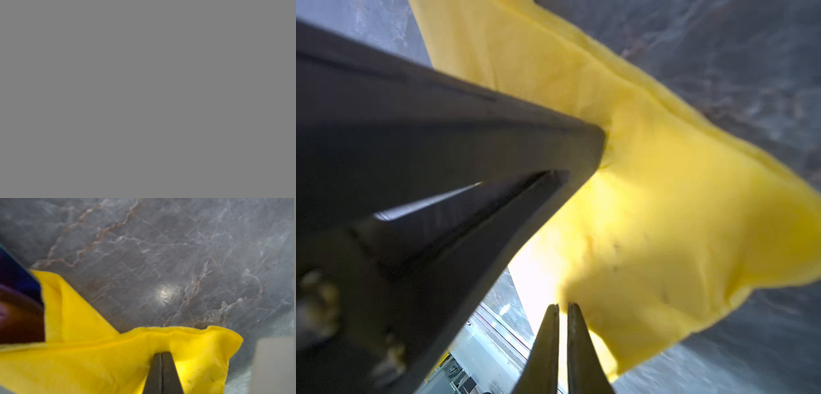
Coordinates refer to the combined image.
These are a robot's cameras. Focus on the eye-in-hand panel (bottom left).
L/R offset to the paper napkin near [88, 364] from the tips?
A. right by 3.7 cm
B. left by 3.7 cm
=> B. left by 3.7 cm
